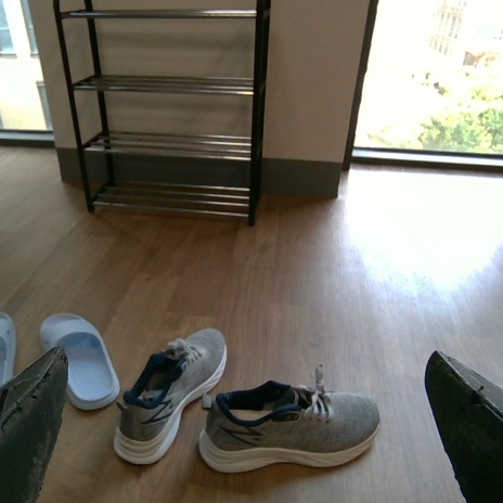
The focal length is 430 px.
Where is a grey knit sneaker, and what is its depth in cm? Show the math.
Location: (270, 423)
Edges: (207, 423), (379, 412)
Size in the image = √((379 − 207)² + (423 − 412)²) = 172 px
Physical size ≈ 25.1 cm
Depth = focal length × physical size / size in the image = 430 × 25.1 / 172 = 62.8 cm
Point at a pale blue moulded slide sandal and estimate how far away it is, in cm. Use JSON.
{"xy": [92, 378], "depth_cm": 71.4}
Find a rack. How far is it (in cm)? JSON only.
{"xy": [118, 143], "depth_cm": 139.9}
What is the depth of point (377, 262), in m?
1.058
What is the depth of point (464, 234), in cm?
117.3
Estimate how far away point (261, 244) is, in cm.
113.8
